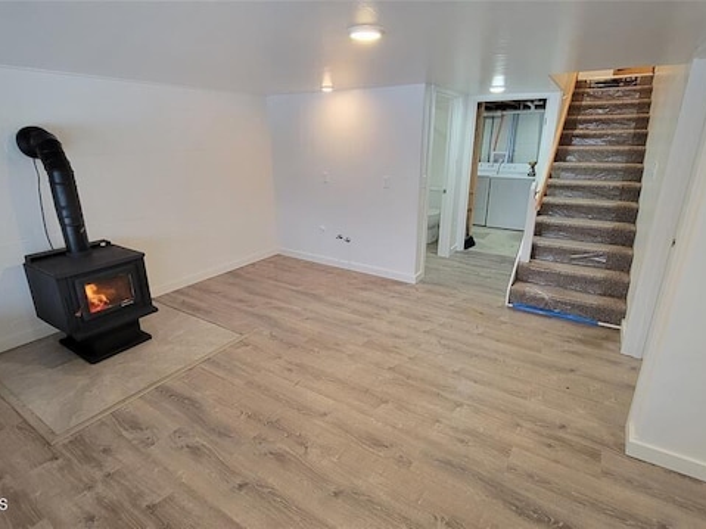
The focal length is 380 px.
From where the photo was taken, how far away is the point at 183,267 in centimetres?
401

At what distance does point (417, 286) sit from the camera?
4.13 meters

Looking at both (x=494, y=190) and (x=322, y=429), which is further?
(x=494, y=190)

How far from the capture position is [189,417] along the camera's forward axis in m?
2.17

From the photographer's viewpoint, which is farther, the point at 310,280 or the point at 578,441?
the point at 310,280

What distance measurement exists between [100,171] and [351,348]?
255cm

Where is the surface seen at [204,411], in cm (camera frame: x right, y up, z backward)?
(-87, -86, -222)

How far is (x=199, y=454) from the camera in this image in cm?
193

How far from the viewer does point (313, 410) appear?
224cm

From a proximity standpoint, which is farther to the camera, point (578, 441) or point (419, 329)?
point (419, 329)

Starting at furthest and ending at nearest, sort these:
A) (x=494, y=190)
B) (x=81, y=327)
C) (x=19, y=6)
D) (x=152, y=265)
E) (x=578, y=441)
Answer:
(x=494, y=190)
(x=152, y=265)
(x=81, y=327)
(x=578, y=441)
(x=19, y=6)

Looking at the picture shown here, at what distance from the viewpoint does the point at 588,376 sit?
2602 mm

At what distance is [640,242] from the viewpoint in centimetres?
309

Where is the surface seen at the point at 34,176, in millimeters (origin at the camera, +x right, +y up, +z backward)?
(-2347, 651, -2794)

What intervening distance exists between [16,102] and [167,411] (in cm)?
240

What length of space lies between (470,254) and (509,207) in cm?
198

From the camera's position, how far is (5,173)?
266 centimetres

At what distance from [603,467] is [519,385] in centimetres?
66

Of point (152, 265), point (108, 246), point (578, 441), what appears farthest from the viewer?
point (152, 265)

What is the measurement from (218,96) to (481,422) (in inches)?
153

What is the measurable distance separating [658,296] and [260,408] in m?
2.74

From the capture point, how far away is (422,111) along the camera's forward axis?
3.70m

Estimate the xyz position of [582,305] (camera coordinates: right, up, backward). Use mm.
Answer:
(1990, -358, -3348)
